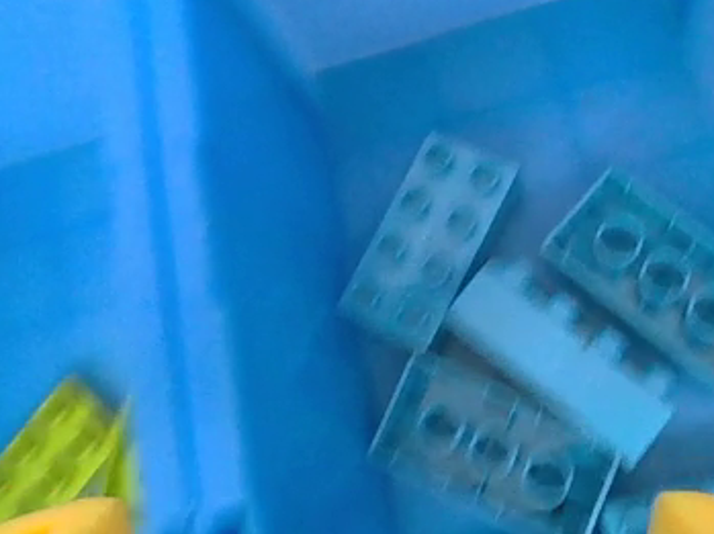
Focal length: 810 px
Q: Suppose a robot drags the light blue brick at x=645, y=260 a little to the left. Relative to the image, is that toward the centre or away from the centre?
[A] away from the centre
[B] toward the centre
A: B
Q: Is there more horizontal room between the light blue brick at x=645, y=260 and the left edge of the photo than between it and the right edge?
[A] no
[B] yes
A: B
